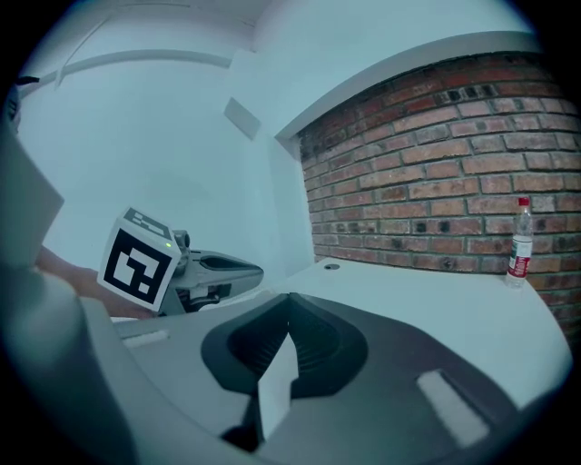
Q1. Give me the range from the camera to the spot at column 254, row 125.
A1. 60 centimetres.

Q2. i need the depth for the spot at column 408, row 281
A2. 32 centimetres.

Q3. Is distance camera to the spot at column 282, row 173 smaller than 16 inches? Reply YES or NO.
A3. NO.

